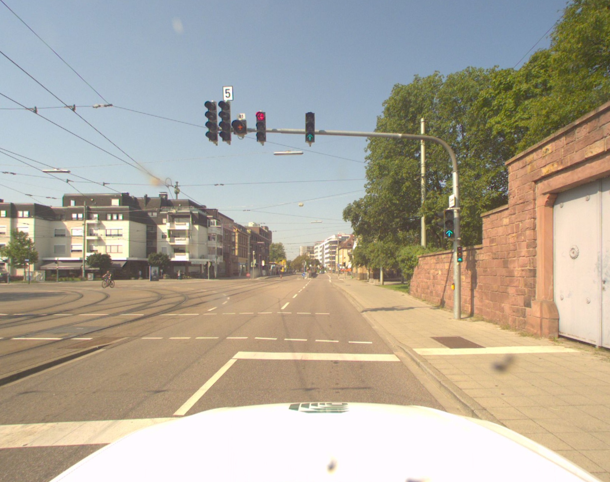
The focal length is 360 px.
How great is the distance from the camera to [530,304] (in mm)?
7449

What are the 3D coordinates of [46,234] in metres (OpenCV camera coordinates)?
(-44.28, -0.94, 62.82)

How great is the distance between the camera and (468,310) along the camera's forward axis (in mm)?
10927

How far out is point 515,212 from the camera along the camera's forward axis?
27.0 feet

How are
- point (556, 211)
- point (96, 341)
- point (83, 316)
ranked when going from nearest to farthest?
point (556, 211)
point (96, 341)
point (83, 316)

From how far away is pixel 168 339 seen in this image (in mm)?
7931

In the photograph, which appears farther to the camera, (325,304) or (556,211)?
(325,304)

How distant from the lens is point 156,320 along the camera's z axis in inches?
449

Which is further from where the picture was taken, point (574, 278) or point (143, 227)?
point (143, 227)

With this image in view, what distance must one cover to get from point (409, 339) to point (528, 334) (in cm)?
251

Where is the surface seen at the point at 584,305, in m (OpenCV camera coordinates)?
(5.04, 1.16, 6.29)

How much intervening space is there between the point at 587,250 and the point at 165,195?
76.6 m

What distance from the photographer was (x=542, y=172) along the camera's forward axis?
23.7 feet

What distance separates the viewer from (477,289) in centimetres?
1035

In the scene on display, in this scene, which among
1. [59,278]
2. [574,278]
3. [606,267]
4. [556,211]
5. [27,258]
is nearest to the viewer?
[606,267]

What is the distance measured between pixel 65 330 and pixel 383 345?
863 cm

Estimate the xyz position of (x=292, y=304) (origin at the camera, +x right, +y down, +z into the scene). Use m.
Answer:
(-0.55, 2.81, 15.63)

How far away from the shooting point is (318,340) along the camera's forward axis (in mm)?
7684

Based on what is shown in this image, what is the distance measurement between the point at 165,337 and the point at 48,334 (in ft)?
10.9

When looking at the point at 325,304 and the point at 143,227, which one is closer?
the point at 325,304

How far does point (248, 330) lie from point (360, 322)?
3500mm

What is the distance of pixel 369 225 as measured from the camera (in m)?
24.2

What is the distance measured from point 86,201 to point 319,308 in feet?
218
